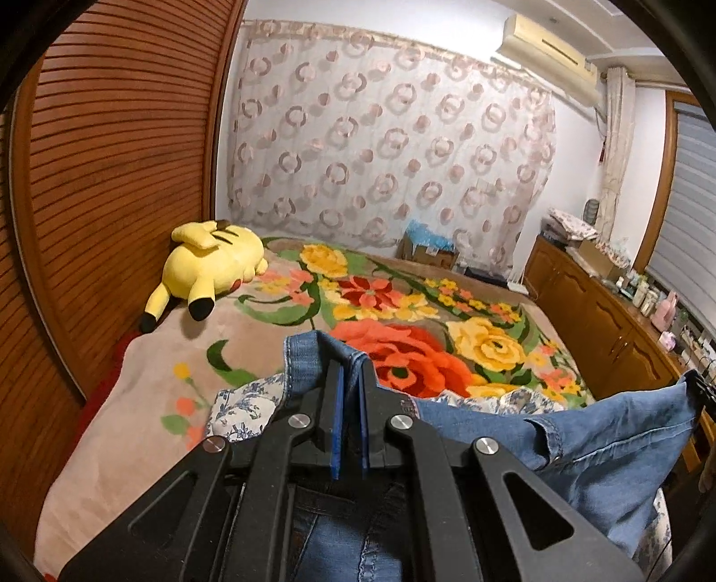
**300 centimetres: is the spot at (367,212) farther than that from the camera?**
Nope

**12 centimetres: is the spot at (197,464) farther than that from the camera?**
Nope

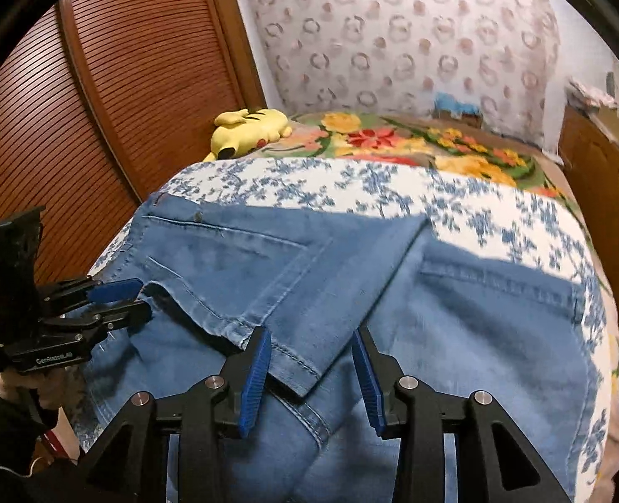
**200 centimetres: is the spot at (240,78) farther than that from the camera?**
Nope

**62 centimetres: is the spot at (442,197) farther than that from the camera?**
Nope

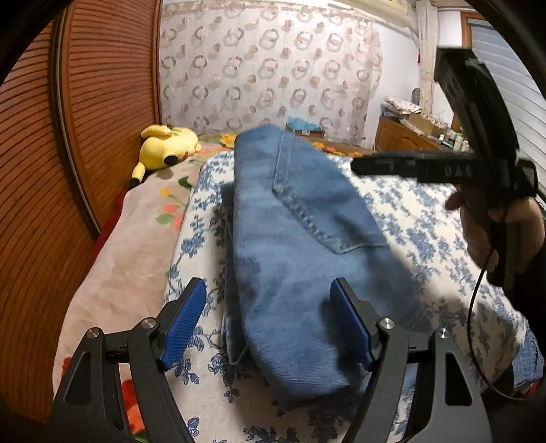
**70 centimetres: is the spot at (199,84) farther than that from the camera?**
Yep

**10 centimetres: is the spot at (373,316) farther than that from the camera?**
Nope

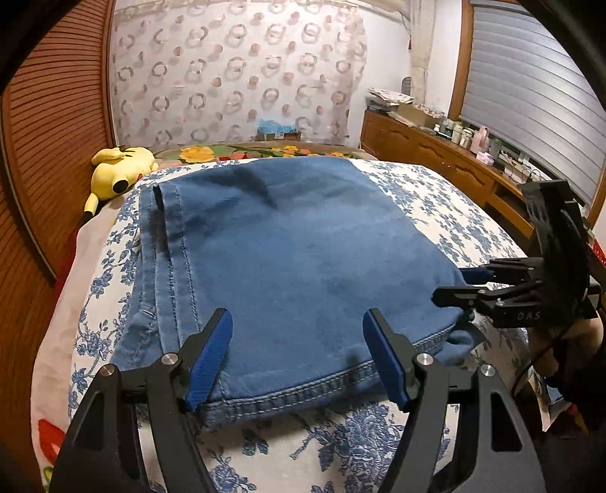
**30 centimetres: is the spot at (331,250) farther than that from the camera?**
Nope

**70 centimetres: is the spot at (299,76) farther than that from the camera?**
Yep

